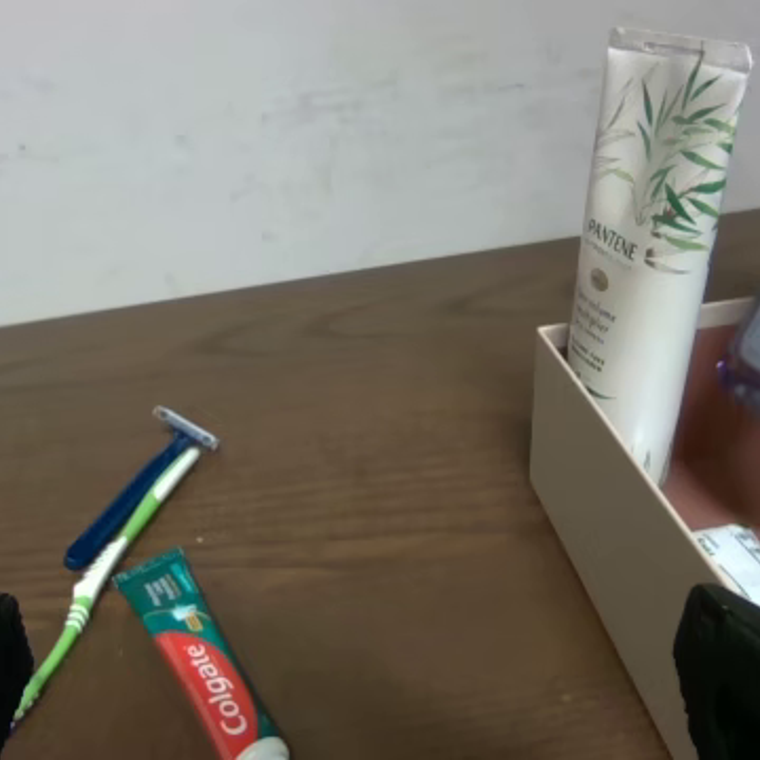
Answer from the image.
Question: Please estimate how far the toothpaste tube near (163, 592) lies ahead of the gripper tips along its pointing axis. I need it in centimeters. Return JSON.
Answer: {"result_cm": 16.5}

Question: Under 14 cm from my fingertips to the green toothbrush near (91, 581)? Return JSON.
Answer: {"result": false}

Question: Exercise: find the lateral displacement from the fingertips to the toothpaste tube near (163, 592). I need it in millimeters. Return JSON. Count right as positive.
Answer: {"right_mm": -77}

